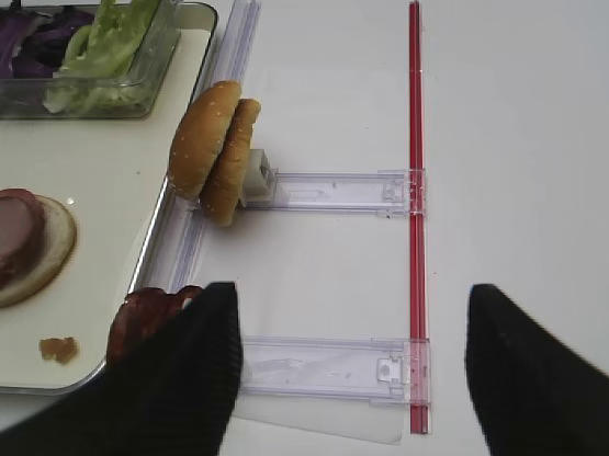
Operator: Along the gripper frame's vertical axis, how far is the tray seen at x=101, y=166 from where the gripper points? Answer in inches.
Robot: 3.1 in down.
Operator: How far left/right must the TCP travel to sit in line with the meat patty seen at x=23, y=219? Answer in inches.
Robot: 8.7 in left.
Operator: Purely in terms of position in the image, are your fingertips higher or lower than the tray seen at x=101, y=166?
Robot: Lower.
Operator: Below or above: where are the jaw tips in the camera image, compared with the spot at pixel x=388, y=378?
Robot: Above.
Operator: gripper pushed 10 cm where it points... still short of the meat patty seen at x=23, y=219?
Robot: Yes.
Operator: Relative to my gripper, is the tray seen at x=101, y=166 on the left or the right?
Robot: Left.
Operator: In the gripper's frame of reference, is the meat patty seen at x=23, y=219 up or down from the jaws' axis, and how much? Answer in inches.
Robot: 3.5 in down.
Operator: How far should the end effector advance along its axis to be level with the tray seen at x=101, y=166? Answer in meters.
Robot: 0.309 m.
